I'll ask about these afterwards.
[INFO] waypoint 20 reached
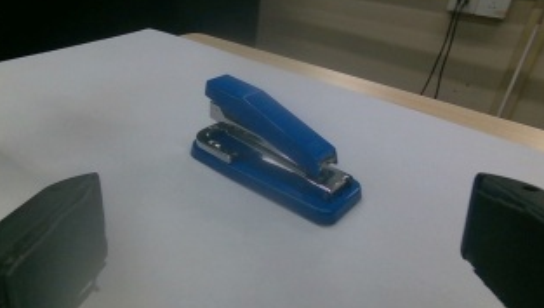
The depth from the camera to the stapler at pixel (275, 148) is 27 centimeters.
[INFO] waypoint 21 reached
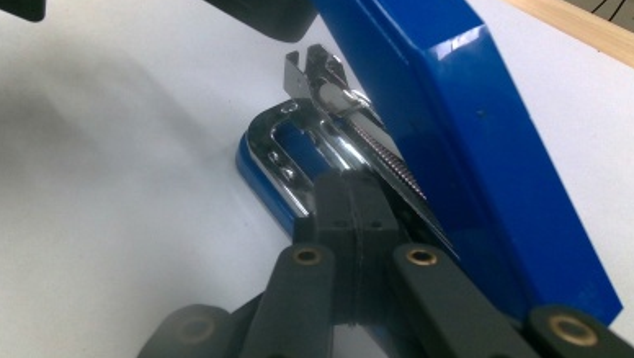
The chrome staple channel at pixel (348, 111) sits 11 centimeters from the camera.
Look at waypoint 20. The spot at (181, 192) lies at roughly 26 centimeters from the camera.
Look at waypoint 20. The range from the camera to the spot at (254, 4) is 135 centimeters.
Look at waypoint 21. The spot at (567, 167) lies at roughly 15 centimeters from the camera.
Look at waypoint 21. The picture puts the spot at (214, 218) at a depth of 12 centimeters.
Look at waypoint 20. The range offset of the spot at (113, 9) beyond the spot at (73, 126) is 58 centimeters.
